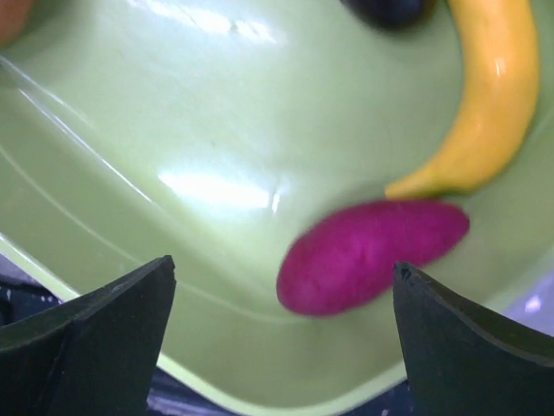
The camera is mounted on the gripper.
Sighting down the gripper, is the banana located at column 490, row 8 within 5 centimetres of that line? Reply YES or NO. NO.
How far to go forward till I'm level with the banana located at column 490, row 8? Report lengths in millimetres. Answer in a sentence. Projected onto the approach axis, the distance from the fingertips to the banana located at column 490, row 8 comes to 110 millimetres.
